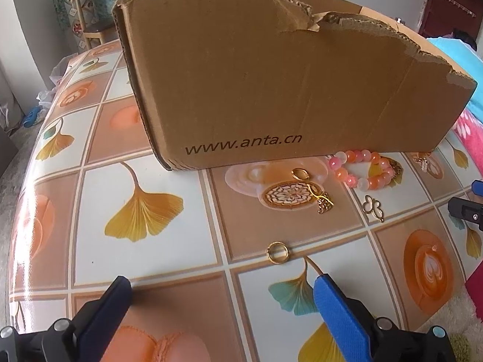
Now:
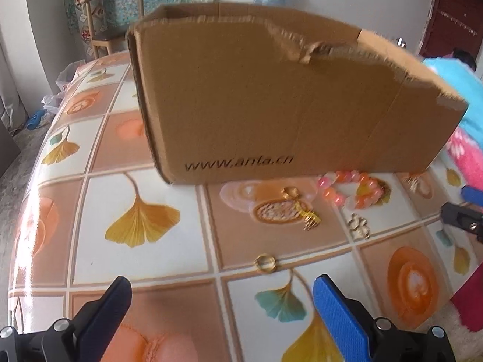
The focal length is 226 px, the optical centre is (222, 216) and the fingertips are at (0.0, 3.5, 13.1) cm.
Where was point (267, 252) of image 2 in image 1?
[279, 239]
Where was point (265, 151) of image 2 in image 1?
[272, 130]
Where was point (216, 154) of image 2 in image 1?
[219, 135]
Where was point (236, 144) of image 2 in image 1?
[239, 123]
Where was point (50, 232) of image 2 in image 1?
[48, 231]
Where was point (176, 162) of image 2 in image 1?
[175, 145]
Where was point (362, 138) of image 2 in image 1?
[372, 116]
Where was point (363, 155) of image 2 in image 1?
[373, 134]
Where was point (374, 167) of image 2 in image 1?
[384, 146]
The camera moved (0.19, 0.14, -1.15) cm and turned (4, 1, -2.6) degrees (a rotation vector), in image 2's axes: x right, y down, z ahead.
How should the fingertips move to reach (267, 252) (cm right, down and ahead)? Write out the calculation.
Match in image 1: (279, 239)
Lens distortion: small
With the camera's turn undone = (279, 239) rotated by (-4, -1, 2.6) degrees = (274, 257)
Shift in x = 274 − 267 = 7 px, too small to triangulate
Estimated depth ≈ 13.9 cm
Right of the camera = (x − centre x) × depth / focal length = (267 − 222) × 13.9 / 226 = 2.8 cm
Down from the camera = (y − centre y) × depth / focal length = (252 − 216) × 13.9 / 226 = 2.2 cm
Offset = (right, down, depth) − fingertips = (2.8, 2.2, 13.9) − (0.0, 3.5, 13.1) = (2.8, -1.3, 0.8) cm
Between the fingers? maybe
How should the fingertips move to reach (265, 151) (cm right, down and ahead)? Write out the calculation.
Match in image 1: (272, 130)
Lens distortion: small
With the camera's turn undone = (272, 130) rotated by (-4, -1, 2.6) degrees = (270, 150)
Shift in x = 270 − 265 = 5 px, too small to triangulate
Estimated depth ≈ 14.5 cm
Right of the camera ≈ 2.9 cm
Down from the camera ≈ -4.3 cm
Offset = (right, down, depth) − fingertips = (2.9, -4.3, 14.5) − (0.0, 3.5, 13.1) = (2.9, -7.8, 1.4) cm
Between the fingers? no
